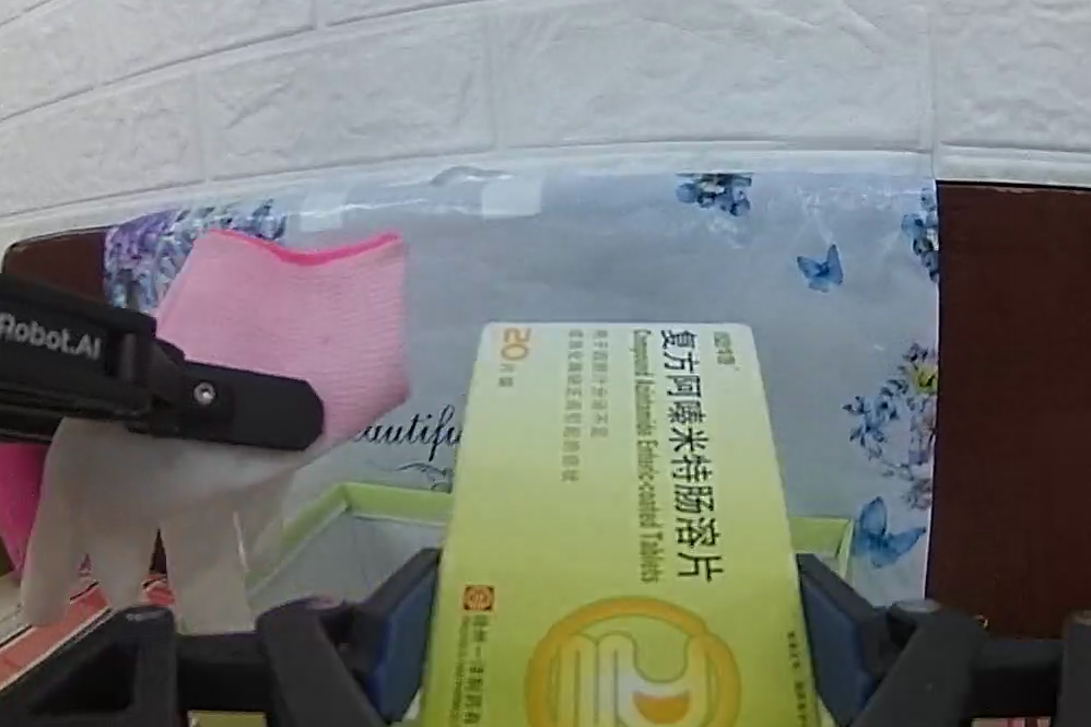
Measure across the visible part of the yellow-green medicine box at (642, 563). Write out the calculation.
Actual size: about 5.8 cm
Endpoints: (439, 565), (795, 563)
Size in the image = sqrt((795 - 439)^2 + (565 - 563)^2) = 356 px
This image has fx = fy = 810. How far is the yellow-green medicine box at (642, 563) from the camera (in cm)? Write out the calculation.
Distance from the camera = focal length * actual size / size in the image = 810 * 5.8 / 356 = 13.2 cm
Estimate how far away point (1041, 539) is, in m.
0.340
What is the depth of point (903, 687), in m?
0.075
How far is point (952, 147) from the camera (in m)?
0.321
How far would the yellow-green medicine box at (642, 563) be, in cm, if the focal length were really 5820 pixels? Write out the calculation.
Distance from the camera = focal length * actual size / size in the image = 5820 * 5.8 / 356 = 94.8 cm
